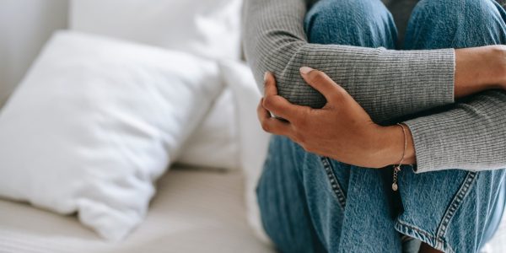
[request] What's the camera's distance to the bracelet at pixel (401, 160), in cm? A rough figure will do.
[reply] Maybe 84 centimetres.
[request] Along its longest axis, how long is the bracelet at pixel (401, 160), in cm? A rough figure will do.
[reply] Estimated 7 centimetres.
